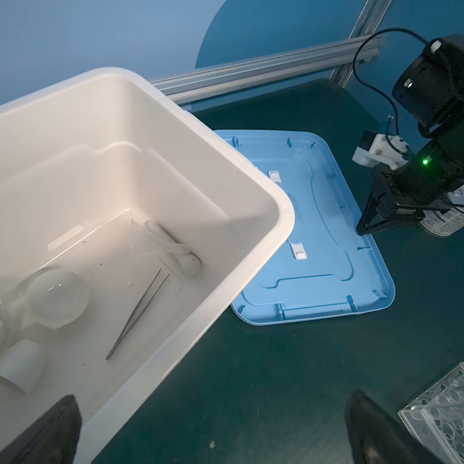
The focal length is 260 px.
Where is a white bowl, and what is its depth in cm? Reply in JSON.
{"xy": [57, 298], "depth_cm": 31.1}
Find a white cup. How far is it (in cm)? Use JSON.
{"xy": [18, 365], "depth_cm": 25.6}
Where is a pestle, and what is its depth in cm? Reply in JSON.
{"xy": [190, 264], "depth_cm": 34.7}
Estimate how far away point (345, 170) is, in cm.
50.5
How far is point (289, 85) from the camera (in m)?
0.606
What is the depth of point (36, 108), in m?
0.222
